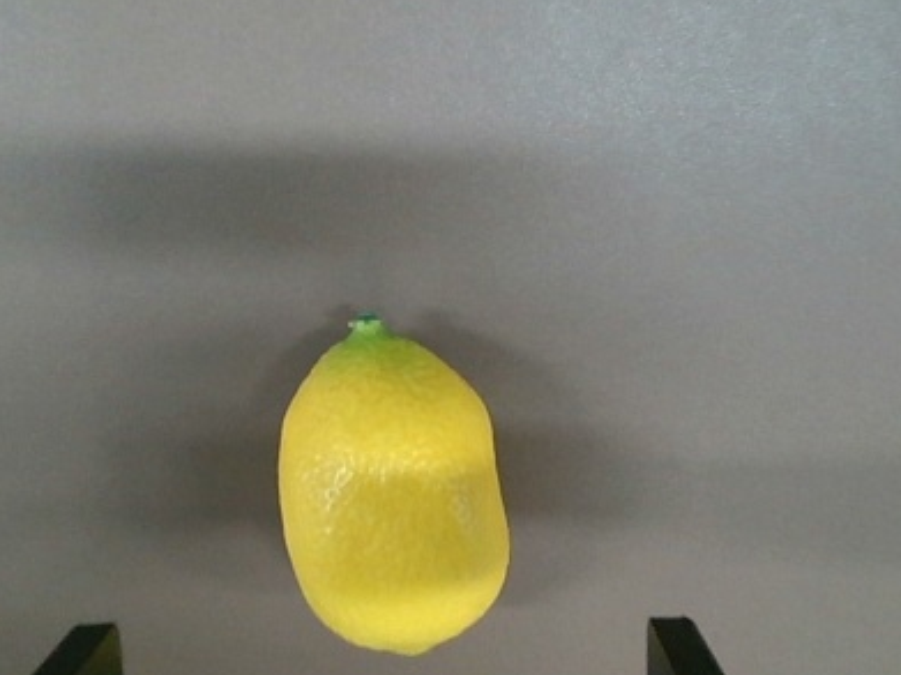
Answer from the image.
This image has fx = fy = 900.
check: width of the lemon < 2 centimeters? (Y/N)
N.
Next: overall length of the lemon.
Around 9 centimeters, longest side.
